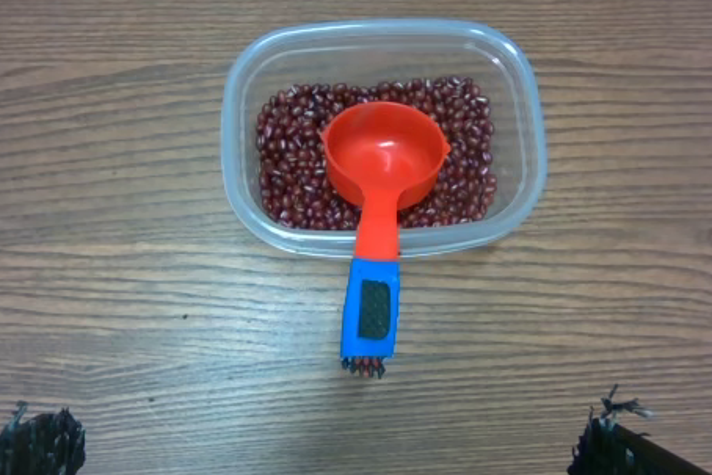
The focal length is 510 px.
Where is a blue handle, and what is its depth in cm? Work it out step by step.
Location: (370, 300)
Edge pixels: (367, 356), (374, 261)
Size in pixels = √((374 − 367)² + (356 − 261)²) = 95 px
Actual size ≈ 4.3 cm
Depth = focal length × actual size / size in pixels = 510 × 4.3 / 95 = 23.1 cm
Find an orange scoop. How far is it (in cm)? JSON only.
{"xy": [385, 140], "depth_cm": 29.5}
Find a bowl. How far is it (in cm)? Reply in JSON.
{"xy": [366, 52], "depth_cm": 27.0}
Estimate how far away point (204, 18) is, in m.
0.34
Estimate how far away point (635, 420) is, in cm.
30.1
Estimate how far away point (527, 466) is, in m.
0.29
